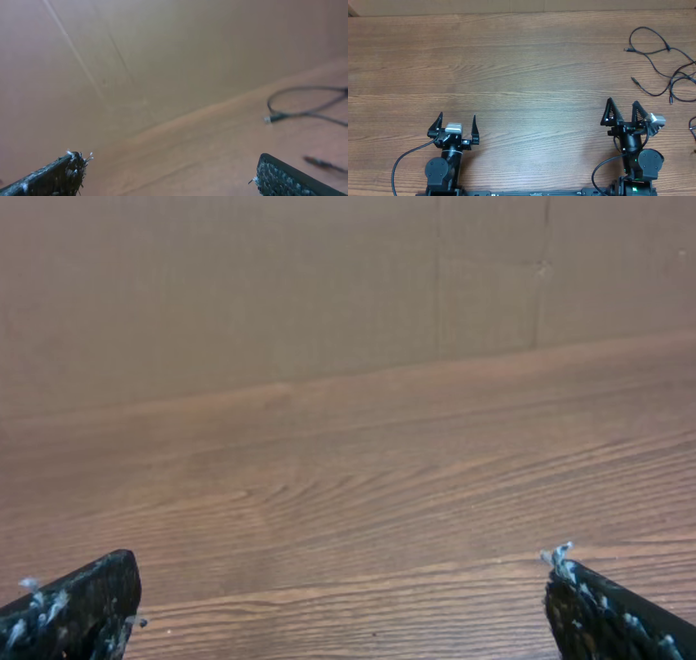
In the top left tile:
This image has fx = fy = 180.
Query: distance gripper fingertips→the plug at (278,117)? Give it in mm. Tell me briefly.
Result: From the fingertips, the distance to the plug at (278,117) comes to 394 mm.
